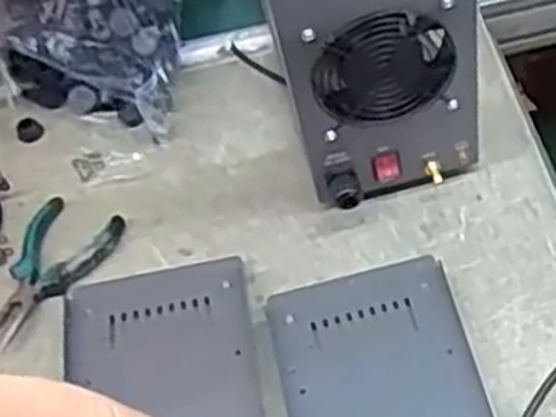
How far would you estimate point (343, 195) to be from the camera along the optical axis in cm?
80.8

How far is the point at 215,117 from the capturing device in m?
0.969

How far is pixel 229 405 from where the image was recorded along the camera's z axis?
2.473 ft

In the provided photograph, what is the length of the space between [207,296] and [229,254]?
0.148ft

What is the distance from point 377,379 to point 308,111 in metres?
0.224

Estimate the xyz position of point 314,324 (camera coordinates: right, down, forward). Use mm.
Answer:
(32, 98, 771)

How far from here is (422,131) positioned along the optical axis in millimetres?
794

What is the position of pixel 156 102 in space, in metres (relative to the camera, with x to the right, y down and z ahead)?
(-0.112, -0.099, 0.932)

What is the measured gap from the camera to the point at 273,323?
0.778 m

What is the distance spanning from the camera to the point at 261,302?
31.54 inches

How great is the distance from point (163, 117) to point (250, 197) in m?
0.124

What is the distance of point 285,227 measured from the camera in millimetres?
849

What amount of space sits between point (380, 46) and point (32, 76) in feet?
1.472

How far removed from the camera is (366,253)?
32.37 inches

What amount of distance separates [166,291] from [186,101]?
0.249 m

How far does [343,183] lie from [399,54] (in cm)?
13.0

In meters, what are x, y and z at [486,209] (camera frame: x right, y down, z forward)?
(0.190, 0.000, 0.821)

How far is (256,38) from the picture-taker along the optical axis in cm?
101.6
